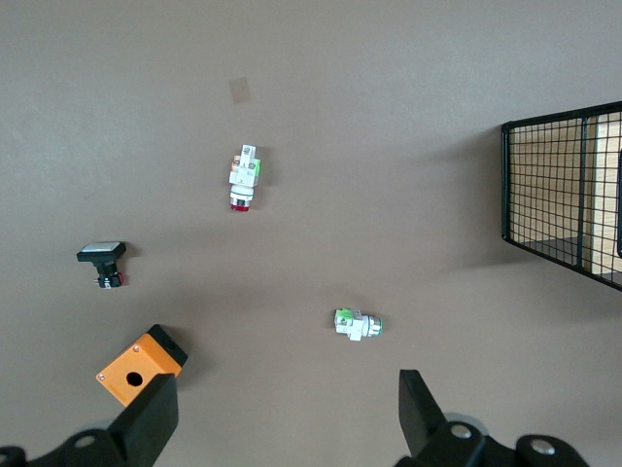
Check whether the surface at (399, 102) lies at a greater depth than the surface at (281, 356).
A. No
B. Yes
A.
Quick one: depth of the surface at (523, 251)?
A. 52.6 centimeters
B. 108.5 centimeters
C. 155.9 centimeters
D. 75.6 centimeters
A.
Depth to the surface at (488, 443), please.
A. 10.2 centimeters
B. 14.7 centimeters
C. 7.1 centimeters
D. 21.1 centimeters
A.
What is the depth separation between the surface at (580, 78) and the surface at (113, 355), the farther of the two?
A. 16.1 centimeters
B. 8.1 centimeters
B.
